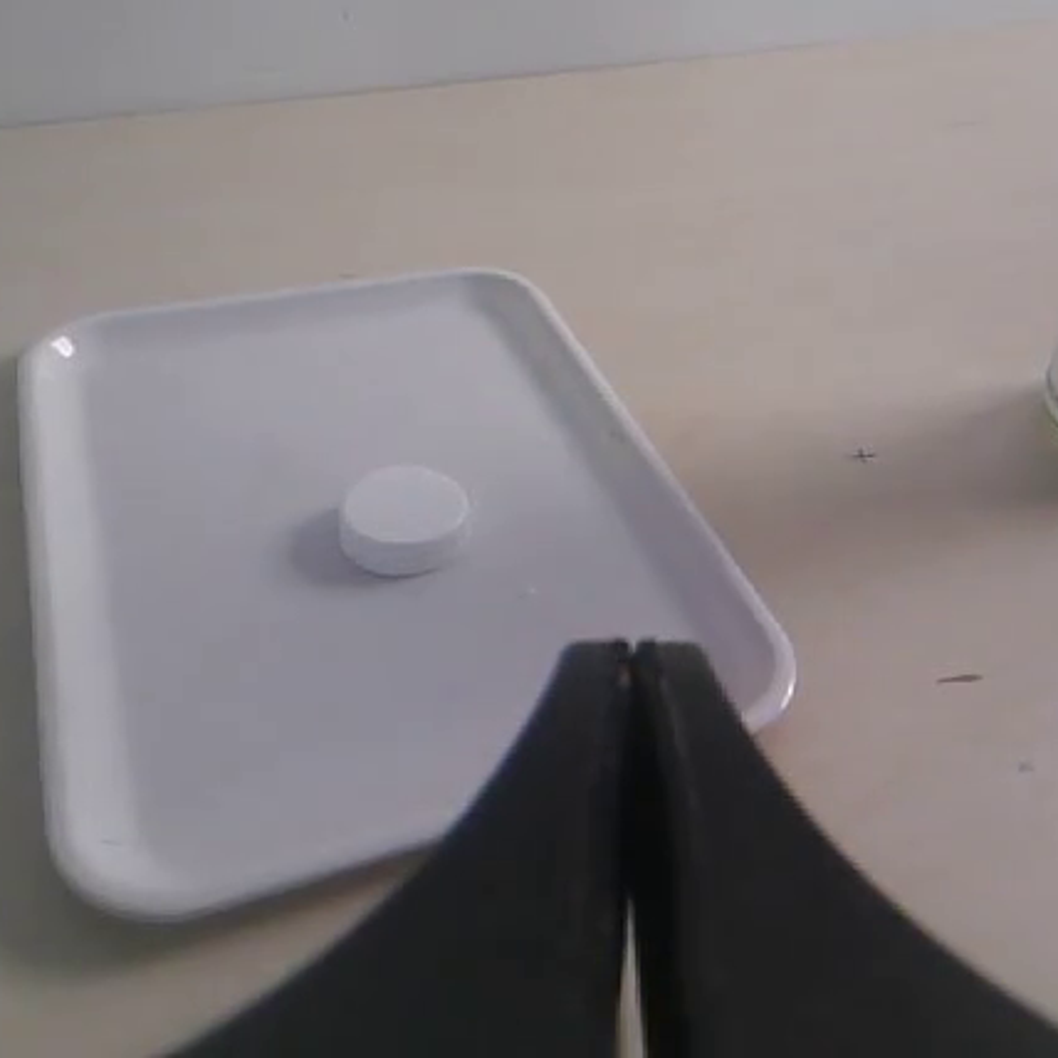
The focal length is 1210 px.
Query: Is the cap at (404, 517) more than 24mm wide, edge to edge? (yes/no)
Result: Yes.
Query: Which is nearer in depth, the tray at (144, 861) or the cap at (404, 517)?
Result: The tray.
